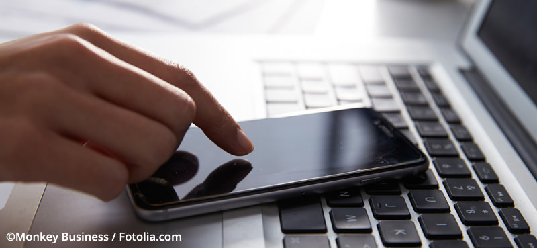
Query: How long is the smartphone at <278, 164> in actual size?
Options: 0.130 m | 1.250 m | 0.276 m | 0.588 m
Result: 0.130 m
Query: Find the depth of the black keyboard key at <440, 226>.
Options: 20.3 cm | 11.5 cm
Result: 20.3 cm
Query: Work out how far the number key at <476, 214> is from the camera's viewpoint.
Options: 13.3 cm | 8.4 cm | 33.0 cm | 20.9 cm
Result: 20.9 cm
